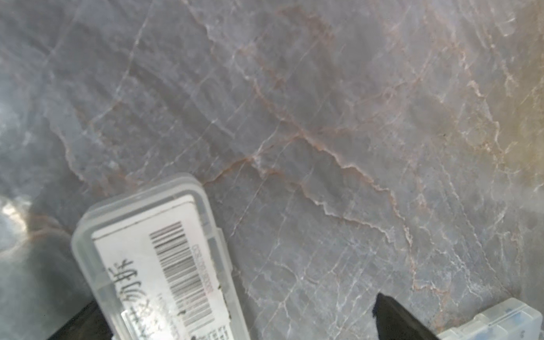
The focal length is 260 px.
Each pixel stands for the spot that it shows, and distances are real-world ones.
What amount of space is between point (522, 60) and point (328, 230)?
5.90 inches

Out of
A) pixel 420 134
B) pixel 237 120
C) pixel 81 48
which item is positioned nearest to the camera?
pixel 81 48

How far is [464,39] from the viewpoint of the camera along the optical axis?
14.2cm

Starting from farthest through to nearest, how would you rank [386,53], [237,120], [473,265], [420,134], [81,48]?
[473,265] → [420,134] → [386,53] → [237,120] → [81,48]

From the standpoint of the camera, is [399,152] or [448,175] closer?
[399,152]

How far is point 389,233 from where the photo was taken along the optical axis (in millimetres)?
154

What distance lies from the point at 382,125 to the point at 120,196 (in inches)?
4.63

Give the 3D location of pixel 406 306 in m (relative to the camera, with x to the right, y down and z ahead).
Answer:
(0.081, 0.078, 0.178)

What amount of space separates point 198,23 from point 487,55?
0.156m

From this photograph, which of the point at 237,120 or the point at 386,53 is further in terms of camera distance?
the point at 386,53

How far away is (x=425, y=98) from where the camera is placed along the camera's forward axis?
0.141m

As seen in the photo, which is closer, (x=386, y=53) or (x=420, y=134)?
(x=386, y=53)

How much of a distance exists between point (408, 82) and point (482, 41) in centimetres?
5.3

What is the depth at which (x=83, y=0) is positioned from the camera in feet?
0.224

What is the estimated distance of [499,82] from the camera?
0.537ft

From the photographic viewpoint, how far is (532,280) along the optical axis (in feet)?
0.810

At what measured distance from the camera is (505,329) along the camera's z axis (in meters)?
0.209

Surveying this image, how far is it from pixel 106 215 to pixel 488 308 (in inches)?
10.75

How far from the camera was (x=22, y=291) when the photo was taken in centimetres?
7.9

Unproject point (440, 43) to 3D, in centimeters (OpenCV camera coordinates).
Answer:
(8.1, -5.8, 13.6)

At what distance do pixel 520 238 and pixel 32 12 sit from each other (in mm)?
305

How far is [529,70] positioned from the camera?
173 millimetres

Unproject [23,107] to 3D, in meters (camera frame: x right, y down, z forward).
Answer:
(-0.072, -0.017, 0.068)
